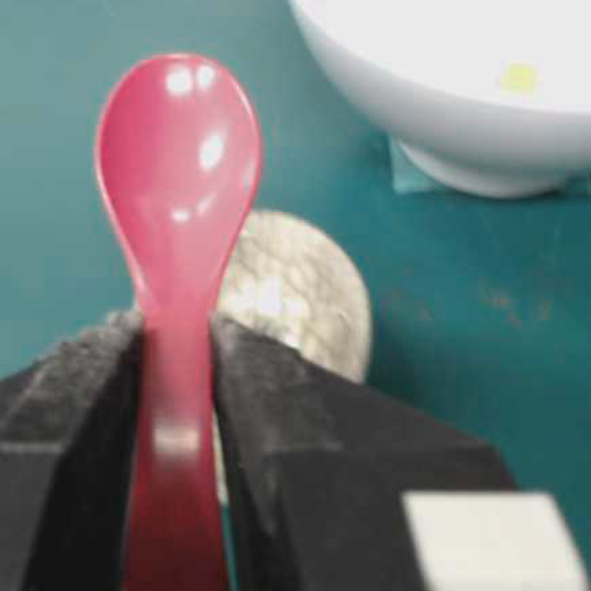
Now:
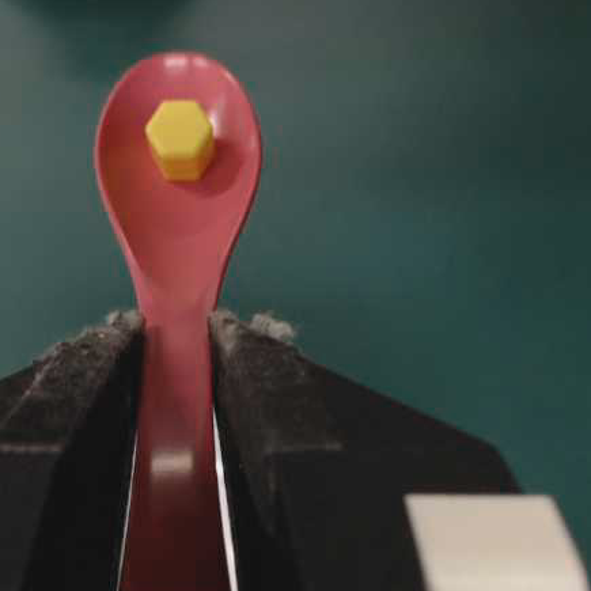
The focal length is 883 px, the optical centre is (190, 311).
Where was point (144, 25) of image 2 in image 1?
out of view
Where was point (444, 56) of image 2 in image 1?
out of view
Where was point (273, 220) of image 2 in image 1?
out of view
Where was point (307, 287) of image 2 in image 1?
out of view
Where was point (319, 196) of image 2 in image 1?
out of view
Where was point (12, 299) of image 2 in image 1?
out of view
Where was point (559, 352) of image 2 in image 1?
out of view
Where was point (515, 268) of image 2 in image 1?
out of view
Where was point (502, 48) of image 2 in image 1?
out of view
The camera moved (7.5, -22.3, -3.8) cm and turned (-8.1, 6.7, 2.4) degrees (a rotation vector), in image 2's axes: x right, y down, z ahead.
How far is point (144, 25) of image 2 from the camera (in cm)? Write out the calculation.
Match in image 1: out of view, so can't triangulate
Depth by eye ≈ 52.1 cm
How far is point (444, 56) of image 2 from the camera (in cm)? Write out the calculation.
Match in image 1: out of view, so can't triangulate
Depth by eye ≈ 51.5 cm
